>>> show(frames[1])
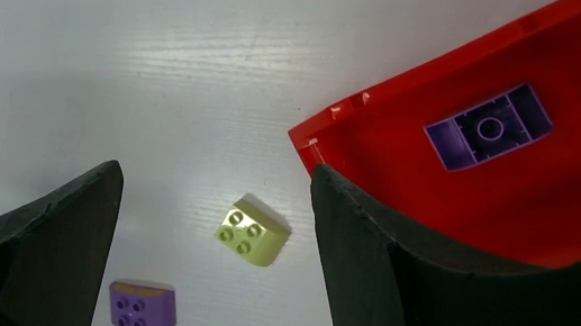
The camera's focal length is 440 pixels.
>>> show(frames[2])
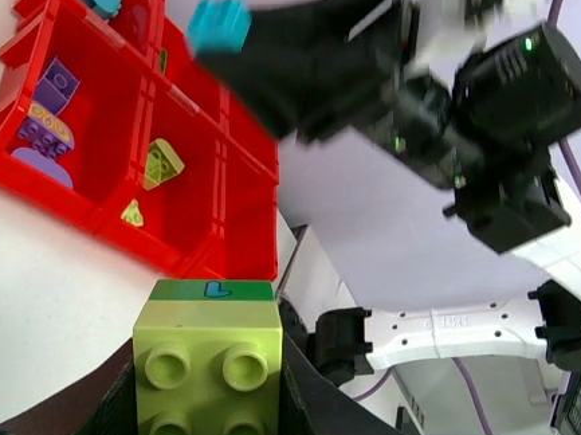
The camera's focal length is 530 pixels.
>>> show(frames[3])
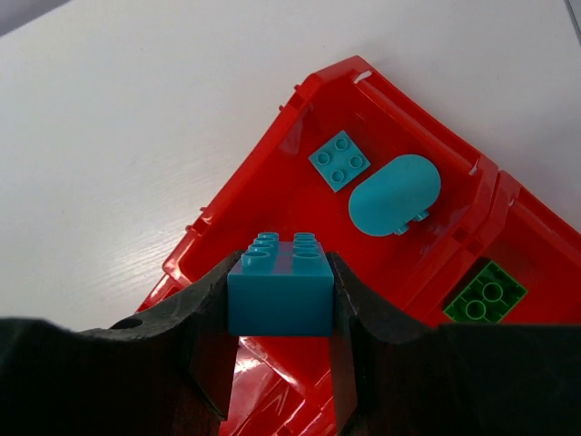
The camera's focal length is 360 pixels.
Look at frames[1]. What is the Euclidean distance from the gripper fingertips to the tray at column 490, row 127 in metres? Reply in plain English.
The Euclidean distance from the gripper fingertips to the tray at column 490, row 127 is 0.185 meters.
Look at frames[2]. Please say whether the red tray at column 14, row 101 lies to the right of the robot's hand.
no
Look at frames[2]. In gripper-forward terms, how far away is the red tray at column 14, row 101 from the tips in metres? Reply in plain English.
The approach depth from the fingertips to the red tray at column 14, row 101 is about 0.279 meters.
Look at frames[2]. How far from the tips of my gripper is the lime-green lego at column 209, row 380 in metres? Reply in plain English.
The distance from the fingertips to the lime-green lego at column 209, row 380 is 0.042 meters.
